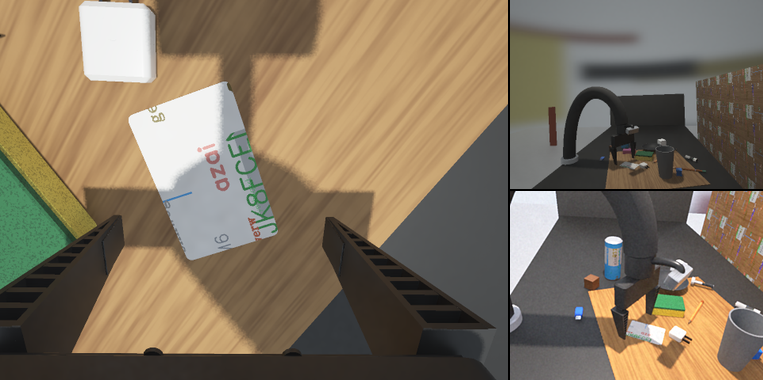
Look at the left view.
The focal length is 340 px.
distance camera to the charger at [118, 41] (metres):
0.138
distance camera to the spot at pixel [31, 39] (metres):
0.149
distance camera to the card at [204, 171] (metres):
0.174
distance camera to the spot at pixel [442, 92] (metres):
0.171
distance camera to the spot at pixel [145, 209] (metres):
0.179
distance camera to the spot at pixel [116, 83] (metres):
0.158
